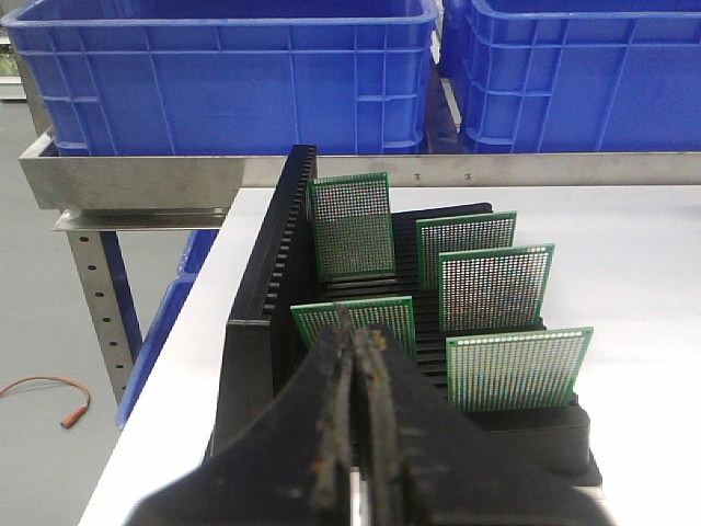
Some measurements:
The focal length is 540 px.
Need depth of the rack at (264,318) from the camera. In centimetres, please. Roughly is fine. About 25 centimetres
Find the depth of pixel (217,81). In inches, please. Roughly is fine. About 22 inches
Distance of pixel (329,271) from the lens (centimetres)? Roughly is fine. About 41 centimetres
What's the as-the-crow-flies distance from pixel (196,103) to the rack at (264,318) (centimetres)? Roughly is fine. About 38 centimetres
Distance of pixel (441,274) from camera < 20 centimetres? No
